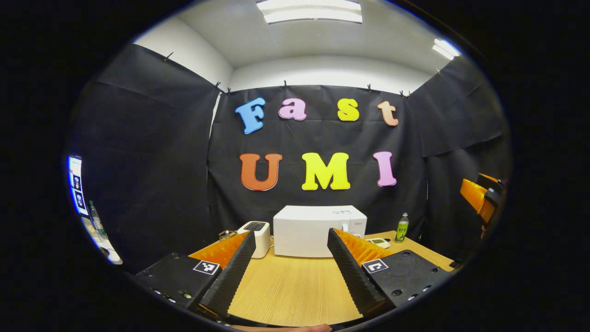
Q1. depth from camera for the white microwave at pixel <309, 231>
Answer in millimeters. Answer in JSON.
A1. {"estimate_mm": 553}

Q2. How far are the point at <330, 63> and the point at <281, 173> from each other? Answer in millimeters. Answer in JSON.
A2. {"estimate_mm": 1865}

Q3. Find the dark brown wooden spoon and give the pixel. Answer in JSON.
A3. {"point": null}

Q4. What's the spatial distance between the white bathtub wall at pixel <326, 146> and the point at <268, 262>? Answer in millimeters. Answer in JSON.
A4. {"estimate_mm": null}

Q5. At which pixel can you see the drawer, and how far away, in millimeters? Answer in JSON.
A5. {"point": null, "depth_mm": null}

